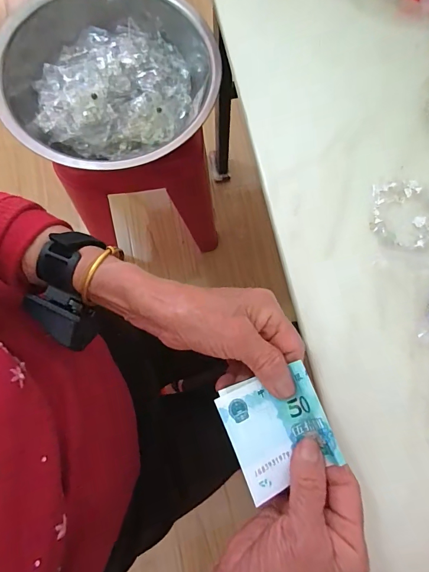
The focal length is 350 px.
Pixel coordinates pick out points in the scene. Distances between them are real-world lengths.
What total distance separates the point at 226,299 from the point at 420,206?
214 millimetres

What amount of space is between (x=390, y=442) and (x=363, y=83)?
34.3 centimetres

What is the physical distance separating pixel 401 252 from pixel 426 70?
0.20 meters

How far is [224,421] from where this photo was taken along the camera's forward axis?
242 mm

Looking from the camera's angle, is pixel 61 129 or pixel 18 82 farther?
pixel 18 82

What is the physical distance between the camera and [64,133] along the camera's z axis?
580mm

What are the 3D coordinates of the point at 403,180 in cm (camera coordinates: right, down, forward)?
(17.9, -10.0, 32.6)

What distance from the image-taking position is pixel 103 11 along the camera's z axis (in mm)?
645

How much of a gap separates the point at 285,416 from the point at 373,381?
94 millimetres

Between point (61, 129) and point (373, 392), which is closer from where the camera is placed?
point (373, 392)

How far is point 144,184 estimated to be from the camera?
0.71 meters

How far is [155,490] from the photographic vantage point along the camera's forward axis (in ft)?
1.46

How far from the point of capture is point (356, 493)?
0.23m

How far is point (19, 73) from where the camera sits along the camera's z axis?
0.66 meters

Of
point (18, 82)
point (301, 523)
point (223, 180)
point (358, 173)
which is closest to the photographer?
point (301, 523)

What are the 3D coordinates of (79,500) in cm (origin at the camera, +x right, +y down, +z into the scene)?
(-10.6, 16.8, 29.0)

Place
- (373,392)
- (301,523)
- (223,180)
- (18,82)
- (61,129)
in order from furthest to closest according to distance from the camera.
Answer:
(223,180) > (18,82) > (61,129) > (373,392) > (301,523)

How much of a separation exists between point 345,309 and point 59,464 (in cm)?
25.9

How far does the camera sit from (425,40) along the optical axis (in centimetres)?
34.7

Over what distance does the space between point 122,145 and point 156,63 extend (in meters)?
0.17

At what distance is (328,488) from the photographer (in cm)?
23.7

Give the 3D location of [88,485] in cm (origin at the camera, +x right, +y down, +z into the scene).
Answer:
(-10.3, 16.2, 30.1)

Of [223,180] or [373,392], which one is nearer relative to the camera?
[373,392]
